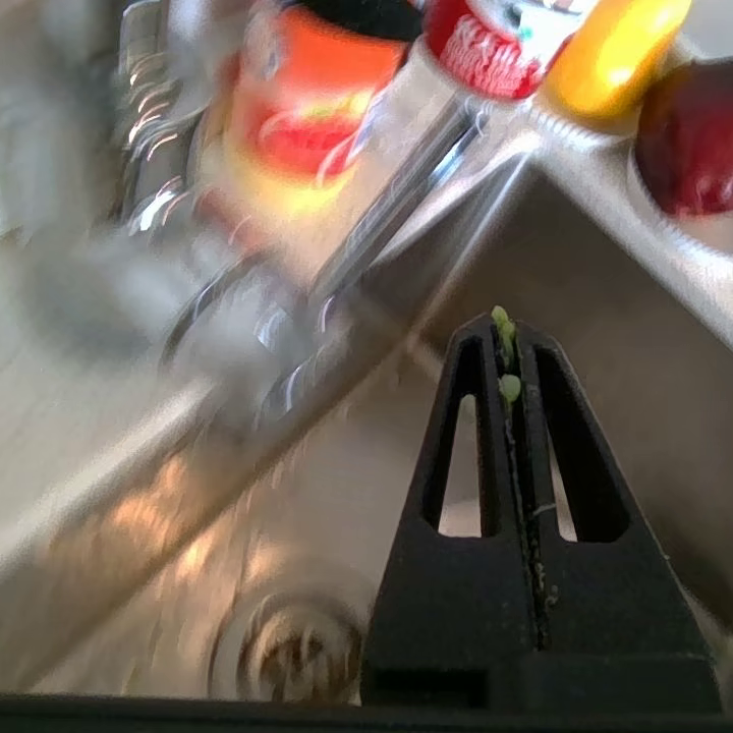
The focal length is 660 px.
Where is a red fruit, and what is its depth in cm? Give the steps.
Position in the image: (705, 138)
Opposite edges: (697, 61), (711, 215)
Size in pixels = sqrt((711 - 697)**2 + (215 - 61)**2) = 155 px
Real size ~ 9.3 cm
Depth = focal length * real size / size in pixels = 660 * 9.3 / 155 = 39.6 cm
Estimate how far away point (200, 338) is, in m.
0.188
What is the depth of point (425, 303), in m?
0.540
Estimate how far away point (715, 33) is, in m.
0.440
